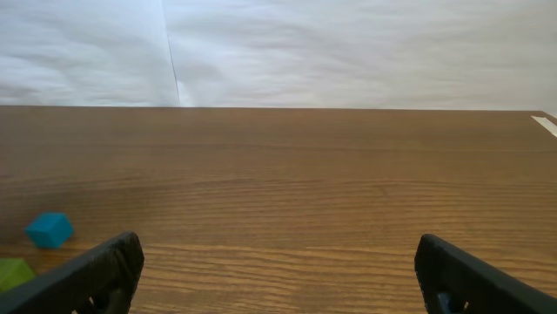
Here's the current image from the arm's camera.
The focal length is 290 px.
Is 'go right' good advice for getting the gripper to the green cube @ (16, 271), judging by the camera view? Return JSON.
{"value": "no"}

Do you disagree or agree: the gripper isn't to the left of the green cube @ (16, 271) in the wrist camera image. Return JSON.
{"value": "agree"}

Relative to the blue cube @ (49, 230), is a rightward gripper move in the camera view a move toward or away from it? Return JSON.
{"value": "away from"}

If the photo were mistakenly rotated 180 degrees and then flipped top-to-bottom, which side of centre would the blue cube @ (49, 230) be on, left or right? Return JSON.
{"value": "right"}

